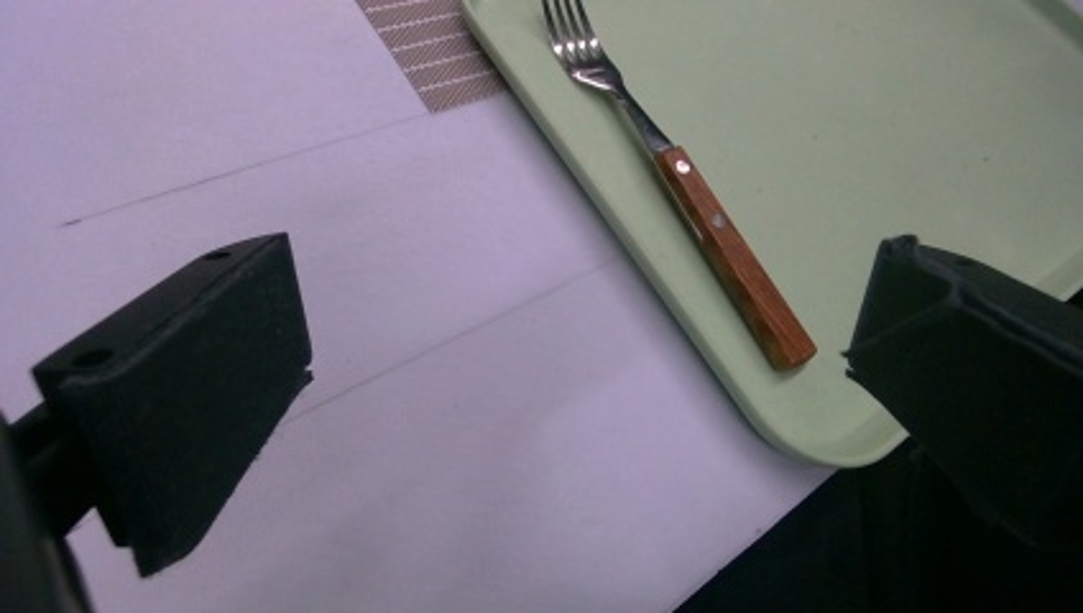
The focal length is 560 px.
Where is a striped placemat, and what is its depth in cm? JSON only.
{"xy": [448, 70], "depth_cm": 24.1}
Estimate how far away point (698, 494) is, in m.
0.181
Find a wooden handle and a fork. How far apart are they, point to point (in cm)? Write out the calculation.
Wooden handle: pixel (762, 305), depth ≈ 20.4 cm
Fork: pixel (787, 348), depth ≈ 20.0 cm
Offset in the image plane ≈ 1.7 cm
Depth offset = 20.4 − 20.0 = 0.4 cm
Total distance = √(offset in the image plane² + depth offset²) = √(1.7² + 0.4²) = 1.7 cm
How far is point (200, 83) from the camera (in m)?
0.210
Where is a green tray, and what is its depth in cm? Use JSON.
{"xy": [874, 121], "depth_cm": 28.2}
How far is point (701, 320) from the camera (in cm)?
20.8
